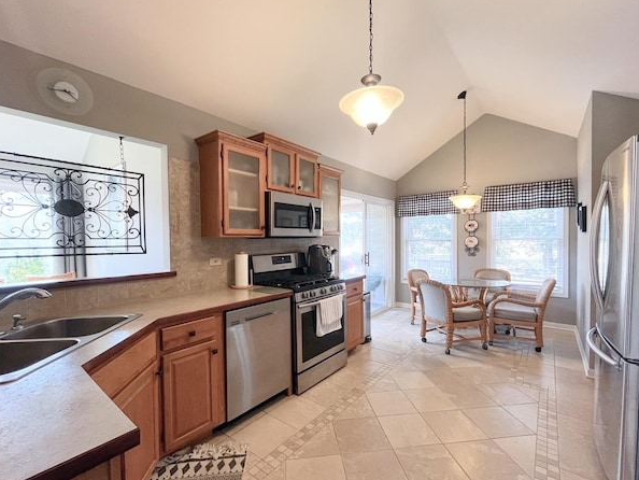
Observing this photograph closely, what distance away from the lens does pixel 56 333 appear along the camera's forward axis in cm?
174

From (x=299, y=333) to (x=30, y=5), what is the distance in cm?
265

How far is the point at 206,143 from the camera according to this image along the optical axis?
8.70 feet

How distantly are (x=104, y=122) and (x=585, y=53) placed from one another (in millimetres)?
3633

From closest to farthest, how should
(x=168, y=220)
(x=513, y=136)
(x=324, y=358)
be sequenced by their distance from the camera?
(x=168, y=220) < (x=324, y=358) < (x=513, y=136)

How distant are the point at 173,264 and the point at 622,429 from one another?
116 inches

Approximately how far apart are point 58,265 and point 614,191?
6149 mm

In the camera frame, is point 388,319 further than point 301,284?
Yes

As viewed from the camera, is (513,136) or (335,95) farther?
(513,136)

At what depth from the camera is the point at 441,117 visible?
15.0 feet

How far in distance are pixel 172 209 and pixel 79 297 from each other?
2.89 ft

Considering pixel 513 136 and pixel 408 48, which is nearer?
pixel 408 48

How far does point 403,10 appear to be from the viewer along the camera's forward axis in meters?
2.65

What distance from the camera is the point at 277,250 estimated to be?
135 inches

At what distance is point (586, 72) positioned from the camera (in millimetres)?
2708

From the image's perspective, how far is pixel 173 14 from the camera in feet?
6.63

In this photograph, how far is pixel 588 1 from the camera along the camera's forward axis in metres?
2.00

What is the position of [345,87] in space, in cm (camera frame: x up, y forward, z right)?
(153, 319, 27)

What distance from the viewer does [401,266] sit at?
586 cm

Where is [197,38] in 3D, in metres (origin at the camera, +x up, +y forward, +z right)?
(1.39, 2.20, -0.84)

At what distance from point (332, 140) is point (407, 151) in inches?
65.7

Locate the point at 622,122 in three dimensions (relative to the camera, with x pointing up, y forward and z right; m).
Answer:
(1.05, 2.80, 2.71)

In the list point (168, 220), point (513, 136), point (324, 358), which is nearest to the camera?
point (168, 220)
